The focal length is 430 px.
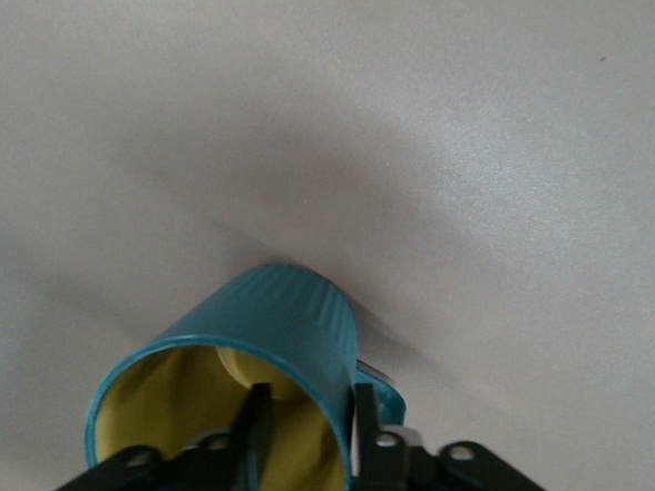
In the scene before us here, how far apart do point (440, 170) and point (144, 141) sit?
0.449 ft

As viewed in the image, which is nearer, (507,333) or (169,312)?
(507,333)

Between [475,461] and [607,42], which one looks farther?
[607,42]

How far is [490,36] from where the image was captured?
0.17 meters

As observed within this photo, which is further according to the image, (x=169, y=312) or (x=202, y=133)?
(x=169, y=312)

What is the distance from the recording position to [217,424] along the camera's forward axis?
19.1 centimetres

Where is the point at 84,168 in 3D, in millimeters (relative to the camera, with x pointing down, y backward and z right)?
(-37, -210, -117)

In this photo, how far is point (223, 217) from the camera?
0.21 metres

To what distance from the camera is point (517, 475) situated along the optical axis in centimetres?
9.8

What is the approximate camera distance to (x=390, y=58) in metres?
0.18

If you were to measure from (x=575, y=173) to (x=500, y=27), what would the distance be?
0.07m

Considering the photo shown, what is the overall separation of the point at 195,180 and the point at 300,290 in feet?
0.25

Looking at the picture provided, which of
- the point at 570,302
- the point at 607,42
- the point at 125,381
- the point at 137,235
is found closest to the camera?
the point at 125,381

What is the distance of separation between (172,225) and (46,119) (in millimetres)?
77

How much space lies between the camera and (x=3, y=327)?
0.23 metres

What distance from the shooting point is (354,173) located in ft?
0.63

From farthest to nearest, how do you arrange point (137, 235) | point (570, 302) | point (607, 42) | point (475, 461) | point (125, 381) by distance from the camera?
1. point (137, 235)
2. point (570, 302)
3. point (607, 42)
4. point (125, 381)
5. point (475, 461)

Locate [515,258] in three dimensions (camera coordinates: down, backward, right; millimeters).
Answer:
(6, -191, 84)

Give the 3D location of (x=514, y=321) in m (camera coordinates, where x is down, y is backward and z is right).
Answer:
(0.035, -0.196, 0.087)

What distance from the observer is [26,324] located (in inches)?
9.15

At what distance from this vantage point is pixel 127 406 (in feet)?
0.50

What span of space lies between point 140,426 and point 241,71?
15.0 centimetres

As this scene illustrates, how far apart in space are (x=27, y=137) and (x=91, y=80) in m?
0.04
